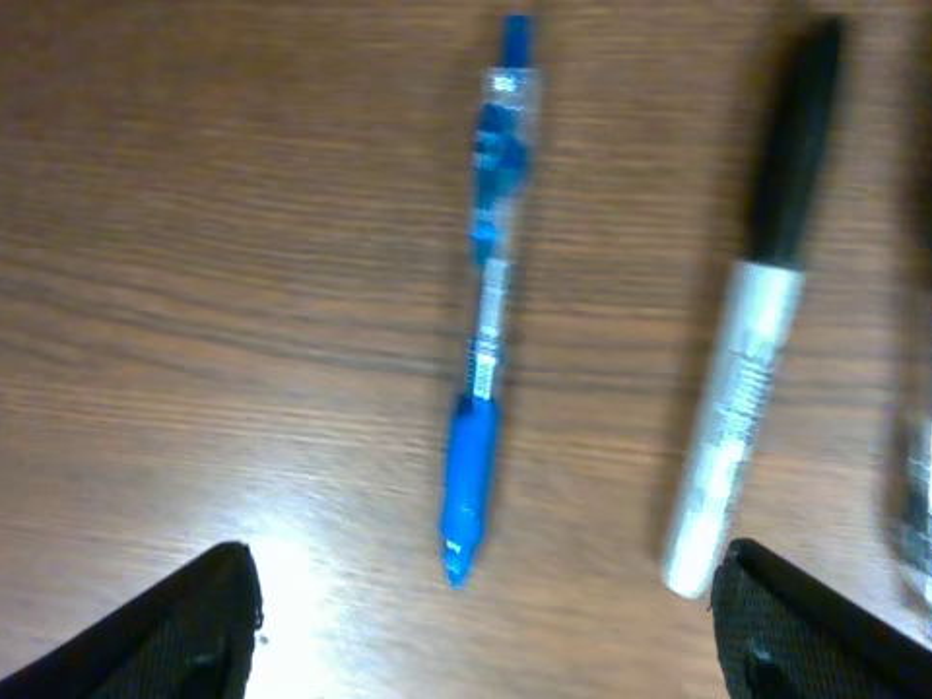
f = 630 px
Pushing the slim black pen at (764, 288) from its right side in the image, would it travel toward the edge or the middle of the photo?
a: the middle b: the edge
a

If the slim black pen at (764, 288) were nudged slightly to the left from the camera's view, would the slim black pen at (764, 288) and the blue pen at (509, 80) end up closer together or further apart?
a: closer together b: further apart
a

